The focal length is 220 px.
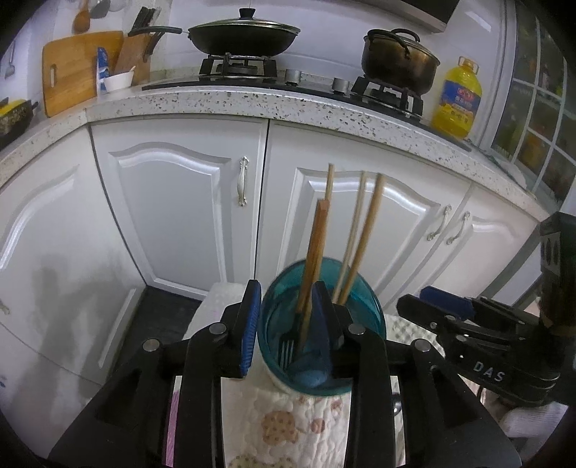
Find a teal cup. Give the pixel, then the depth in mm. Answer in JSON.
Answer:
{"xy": [364, 306], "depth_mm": 205}

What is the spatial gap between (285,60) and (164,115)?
607 mm

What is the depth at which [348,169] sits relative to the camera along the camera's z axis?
379mm

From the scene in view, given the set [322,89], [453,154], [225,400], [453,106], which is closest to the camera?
[225,400]

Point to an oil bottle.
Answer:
(457, 97)

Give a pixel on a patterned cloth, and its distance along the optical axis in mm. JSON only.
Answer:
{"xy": [288, 424], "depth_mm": 193}

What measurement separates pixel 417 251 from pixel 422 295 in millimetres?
384

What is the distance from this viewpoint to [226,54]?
399 mm

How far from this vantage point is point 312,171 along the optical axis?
389 mm

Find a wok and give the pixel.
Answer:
[241,36]

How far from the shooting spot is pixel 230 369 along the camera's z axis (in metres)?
0.066

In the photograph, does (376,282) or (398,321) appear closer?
(398,321)

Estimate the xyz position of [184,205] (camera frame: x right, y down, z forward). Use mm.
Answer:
(-230, -70, 467)

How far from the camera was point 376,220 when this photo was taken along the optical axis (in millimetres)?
446

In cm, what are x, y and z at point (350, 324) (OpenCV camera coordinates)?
(2.6, 3.6, 8.2)

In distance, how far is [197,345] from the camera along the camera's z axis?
0.226ft

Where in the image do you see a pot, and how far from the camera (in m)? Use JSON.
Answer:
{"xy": [396, 61], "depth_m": 0.369}

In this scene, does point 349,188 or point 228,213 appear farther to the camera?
point 228,213

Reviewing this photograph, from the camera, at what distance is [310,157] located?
371 mm

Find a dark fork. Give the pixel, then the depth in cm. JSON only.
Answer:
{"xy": [286, 347], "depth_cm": 19.5}

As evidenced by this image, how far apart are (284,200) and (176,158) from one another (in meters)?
0.237

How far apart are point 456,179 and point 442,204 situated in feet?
0.217

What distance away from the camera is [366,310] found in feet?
0.665
